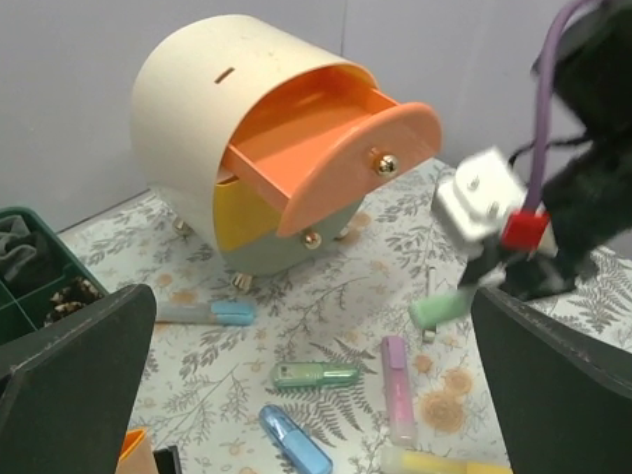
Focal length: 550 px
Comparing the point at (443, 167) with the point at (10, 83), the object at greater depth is the point at (443, 167).
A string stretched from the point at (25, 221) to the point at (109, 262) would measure 105 millimetres.
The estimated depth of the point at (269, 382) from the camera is 545 millimetres.
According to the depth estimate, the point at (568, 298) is 658 millimetres from the camera.
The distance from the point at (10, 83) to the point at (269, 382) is 406 millimetres.
